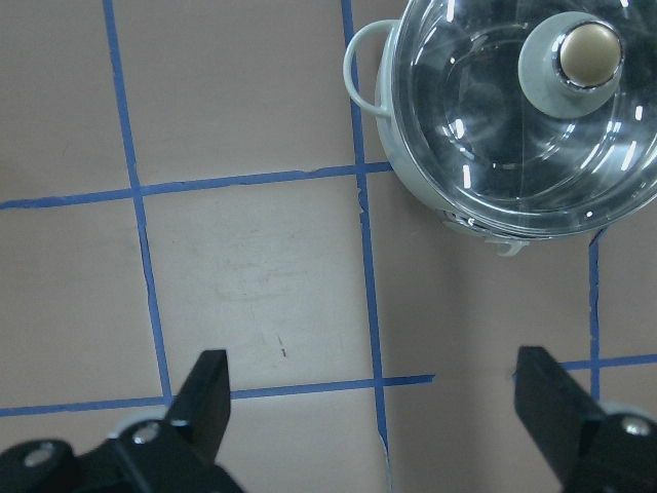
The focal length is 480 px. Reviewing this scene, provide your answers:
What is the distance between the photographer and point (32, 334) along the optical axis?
0.533 m

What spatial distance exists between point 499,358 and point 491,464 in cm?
12.7

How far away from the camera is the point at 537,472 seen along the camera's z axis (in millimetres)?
548

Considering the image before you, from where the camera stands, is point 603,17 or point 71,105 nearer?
point 603,17

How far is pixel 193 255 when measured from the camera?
0.518 metres

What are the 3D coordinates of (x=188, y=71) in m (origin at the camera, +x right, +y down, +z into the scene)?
(-0.151, -0.177, 0.489)

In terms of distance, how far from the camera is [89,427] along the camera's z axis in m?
0.549

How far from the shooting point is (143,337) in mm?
532

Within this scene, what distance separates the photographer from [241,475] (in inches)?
21.85

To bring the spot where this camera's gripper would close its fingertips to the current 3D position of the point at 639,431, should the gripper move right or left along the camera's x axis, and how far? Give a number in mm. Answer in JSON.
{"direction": "right", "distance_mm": 49}

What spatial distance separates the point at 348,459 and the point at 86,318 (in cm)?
33.3

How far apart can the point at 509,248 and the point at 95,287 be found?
0.428 meters

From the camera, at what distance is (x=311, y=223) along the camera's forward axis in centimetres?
51.1

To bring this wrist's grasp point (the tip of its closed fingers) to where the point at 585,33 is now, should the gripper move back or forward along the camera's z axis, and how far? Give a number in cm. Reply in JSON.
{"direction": "forward", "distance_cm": 13.7}

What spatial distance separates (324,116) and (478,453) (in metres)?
0.411

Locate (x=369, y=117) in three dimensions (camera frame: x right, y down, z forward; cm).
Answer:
(3.3, -13.1, 49.3)

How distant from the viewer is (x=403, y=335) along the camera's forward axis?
1.728 feet

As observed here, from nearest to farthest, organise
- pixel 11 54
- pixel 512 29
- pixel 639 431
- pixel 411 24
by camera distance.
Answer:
pixel 639 431
pixel 411 24
pixel 512 29
pixel 11 54

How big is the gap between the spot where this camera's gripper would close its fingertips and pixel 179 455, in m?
0.079

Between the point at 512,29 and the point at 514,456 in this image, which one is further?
the point at 514,456

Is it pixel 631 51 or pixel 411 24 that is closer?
pixel 411 24

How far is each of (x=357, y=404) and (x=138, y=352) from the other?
0.252m

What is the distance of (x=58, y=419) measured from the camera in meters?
0.547

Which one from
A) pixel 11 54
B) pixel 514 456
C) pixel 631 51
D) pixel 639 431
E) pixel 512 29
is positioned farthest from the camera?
pixel 514 456

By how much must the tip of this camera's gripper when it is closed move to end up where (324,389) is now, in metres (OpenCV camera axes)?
(-0.025, 0.124, 0.379)

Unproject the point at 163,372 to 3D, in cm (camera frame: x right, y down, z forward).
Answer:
(-19.4, 14.3, 53.8)

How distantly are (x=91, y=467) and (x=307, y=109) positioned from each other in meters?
0.437
